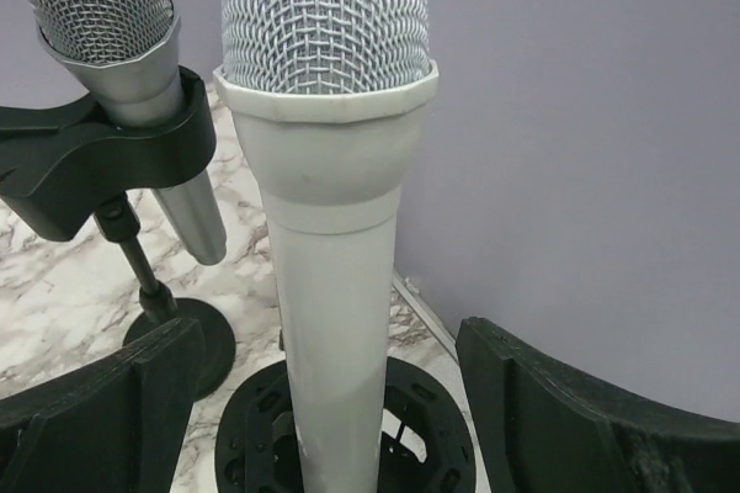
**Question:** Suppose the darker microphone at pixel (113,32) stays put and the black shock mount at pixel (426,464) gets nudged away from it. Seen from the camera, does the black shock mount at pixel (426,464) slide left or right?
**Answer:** Right.

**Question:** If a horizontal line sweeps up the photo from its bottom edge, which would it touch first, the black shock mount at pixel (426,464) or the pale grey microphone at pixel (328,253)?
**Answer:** The black shock mount.

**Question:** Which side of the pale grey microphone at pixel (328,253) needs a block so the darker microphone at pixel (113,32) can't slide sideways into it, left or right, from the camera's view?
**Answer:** Left.

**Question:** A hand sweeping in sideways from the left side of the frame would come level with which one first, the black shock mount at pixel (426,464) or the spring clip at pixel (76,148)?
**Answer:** The spring clip.

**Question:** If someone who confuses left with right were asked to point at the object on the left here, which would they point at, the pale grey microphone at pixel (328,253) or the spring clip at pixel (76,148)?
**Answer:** The pale grey microphone.

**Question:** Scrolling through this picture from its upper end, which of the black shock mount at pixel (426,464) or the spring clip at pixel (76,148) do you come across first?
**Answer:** The spring clip.

